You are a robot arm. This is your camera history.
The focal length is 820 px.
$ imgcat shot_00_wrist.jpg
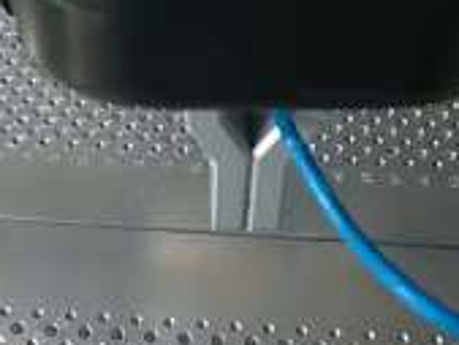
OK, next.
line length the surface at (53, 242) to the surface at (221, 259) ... 11 centimeters.
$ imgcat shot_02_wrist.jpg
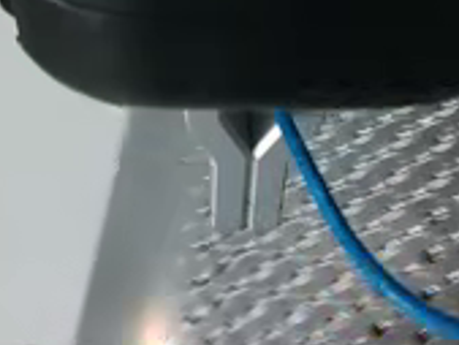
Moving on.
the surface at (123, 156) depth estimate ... 46 centimeters.
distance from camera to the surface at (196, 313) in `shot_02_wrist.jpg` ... 42 centimeters.
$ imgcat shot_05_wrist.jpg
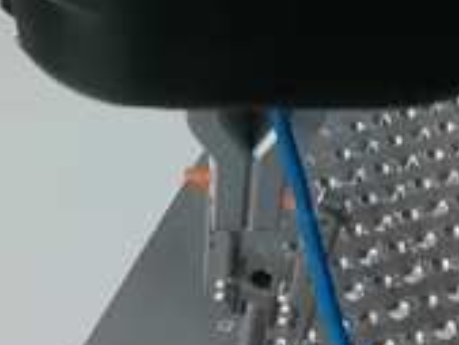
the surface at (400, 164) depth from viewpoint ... 41 centimeters.
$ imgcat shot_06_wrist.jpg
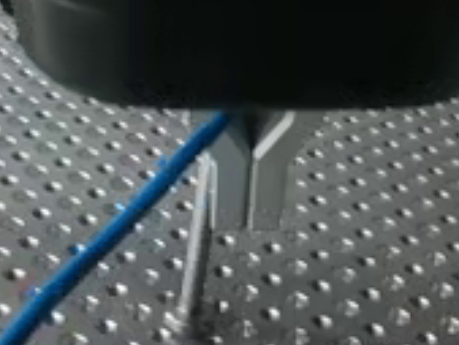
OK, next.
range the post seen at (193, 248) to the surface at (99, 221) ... 8 centimeters.
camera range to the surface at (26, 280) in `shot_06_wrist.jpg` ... 31 centimeters.
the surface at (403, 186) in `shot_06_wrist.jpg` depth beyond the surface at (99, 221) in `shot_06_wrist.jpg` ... 6 centimeters.
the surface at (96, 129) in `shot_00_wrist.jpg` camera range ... 59 centimeters.
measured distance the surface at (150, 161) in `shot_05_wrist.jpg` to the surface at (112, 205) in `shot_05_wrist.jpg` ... 3 centimeters.
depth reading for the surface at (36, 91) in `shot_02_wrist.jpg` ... 50 centimeters.
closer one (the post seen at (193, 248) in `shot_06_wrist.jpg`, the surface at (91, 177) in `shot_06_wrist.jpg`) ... The post seen at (193, 248) in `shot_06_wrist.jpg`.
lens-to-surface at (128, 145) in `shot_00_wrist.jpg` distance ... 59 centimeters.
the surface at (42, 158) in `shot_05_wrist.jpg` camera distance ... 43 centimeters.
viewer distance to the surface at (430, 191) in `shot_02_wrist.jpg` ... 42 centimeters.
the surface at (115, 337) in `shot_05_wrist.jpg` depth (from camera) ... 34 centimeters.
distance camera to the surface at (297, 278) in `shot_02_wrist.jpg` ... 41 centimeters.
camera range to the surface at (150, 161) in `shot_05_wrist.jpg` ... 43 centimeters.
